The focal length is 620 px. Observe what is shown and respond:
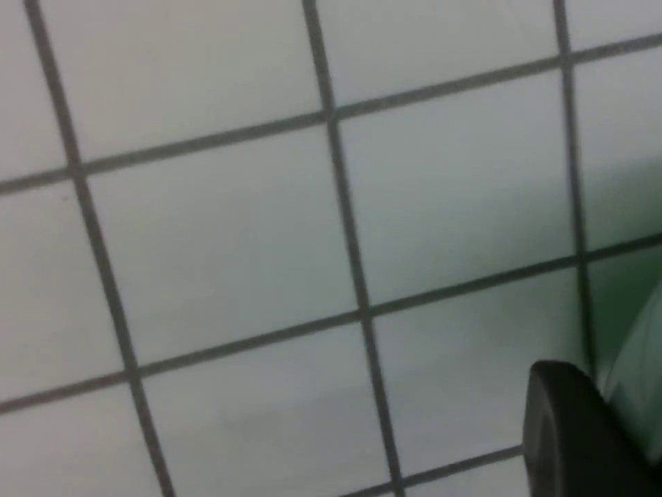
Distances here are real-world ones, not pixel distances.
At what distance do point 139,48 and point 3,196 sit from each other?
0.03 meters

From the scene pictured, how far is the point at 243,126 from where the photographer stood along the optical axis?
0.358 ft

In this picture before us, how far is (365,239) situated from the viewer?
0.12m

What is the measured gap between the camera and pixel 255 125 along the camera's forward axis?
0.359ft

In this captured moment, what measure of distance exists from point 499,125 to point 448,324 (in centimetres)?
3.9

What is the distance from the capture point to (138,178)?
0.11 m

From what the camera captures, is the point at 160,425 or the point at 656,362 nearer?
the point at 656,362

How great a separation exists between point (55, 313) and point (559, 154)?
0.10m

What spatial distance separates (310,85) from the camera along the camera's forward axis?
10.9cm

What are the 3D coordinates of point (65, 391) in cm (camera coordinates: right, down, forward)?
(-4.8, 2.6, 11.5)

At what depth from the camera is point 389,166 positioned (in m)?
0.11

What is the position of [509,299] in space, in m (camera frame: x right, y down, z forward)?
(0.035, 0.010, 0.121)

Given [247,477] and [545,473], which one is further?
[247,477]

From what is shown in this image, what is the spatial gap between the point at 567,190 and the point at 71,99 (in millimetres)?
90

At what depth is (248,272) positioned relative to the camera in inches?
4.50

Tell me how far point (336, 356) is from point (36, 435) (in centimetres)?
5.6

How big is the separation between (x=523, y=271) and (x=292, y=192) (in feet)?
0.16

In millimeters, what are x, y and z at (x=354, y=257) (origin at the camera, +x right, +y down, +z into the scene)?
(4, 2, 116)

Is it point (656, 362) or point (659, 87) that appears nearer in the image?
point (656, 362)

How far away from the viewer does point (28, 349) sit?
11.3 cm

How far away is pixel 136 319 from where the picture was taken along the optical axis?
0.11m
